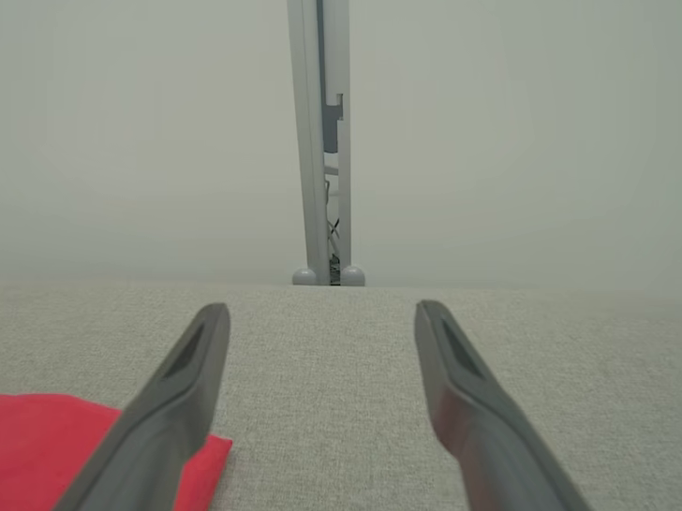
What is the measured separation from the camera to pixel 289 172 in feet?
2.20

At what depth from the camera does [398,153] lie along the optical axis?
2.156 ft

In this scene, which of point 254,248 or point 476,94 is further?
point 254,248

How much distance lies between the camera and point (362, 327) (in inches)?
14.28

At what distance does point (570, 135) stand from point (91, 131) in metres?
0.66

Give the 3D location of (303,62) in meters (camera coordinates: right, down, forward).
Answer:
(-0.051, -0.251, 0.610)

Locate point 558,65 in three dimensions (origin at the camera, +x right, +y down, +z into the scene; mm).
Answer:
(267, -233, 591)

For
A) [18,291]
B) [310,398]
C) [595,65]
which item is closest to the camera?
[310,398]

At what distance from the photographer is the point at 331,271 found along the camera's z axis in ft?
2.50

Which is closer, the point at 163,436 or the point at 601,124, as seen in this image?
the point at 163,436

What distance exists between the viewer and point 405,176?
67.0cm

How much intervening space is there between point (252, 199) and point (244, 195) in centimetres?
1.3

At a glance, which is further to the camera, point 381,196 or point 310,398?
point 381,196

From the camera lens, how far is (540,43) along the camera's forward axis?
0.58m

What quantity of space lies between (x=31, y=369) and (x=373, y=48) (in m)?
0.52

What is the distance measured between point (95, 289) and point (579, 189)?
618 millimetres

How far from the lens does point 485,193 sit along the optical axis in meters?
0.67

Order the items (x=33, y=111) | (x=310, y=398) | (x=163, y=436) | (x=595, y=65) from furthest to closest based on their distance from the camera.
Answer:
(x=33, y=111) > (x=595, y=65) > (x=310, y=398) > (x=163, y=436)

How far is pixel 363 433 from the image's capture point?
0.26 metres

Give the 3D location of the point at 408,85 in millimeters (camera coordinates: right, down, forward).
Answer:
(87, -221, 617)

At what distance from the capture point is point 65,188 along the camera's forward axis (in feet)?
2.28

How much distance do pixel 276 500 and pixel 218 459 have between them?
1.45 inches

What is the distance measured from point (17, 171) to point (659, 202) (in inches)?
36.84
